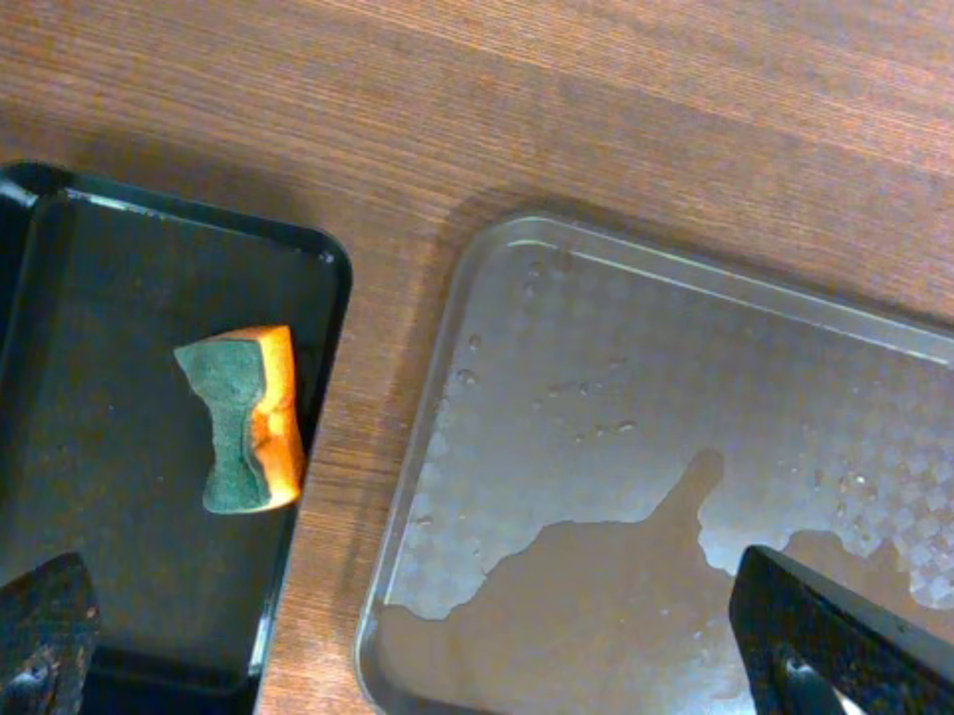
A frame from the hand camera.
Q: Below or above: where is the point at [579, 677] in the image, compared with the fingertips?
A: below
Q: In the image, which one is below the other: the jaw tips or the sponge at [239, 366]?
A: the jaw tips
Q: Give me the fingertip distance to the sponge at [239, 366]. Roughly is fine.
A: about 10 inches
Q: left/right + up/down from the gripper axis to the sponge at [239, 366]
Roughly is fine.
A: left 4 inches, down 3 inches
